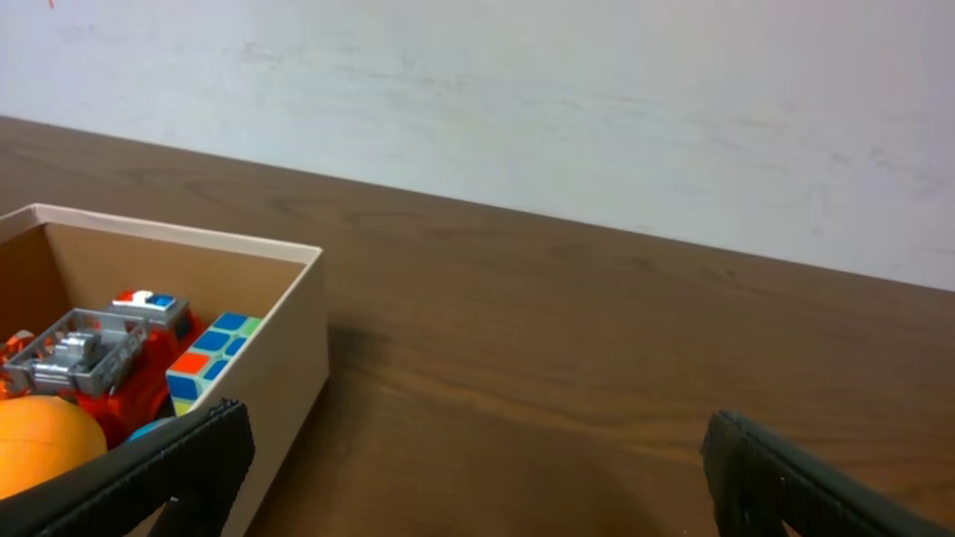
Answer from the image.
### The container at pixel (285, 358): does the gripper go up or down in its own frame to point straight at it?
It's down in the gripper's frame.

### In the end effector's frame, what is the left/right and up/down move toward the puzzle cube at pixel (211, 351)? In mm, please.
Go 145 millimetres left and 81 millimetres down.

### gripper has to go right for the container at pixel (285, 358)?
No

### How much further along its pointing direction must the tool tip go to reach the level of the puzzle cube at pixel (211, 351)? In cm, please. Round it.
Close to 15 centimetres.

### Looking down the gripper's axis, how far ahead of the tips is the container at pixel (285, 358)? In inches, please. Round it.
About 6 inches along the axis.

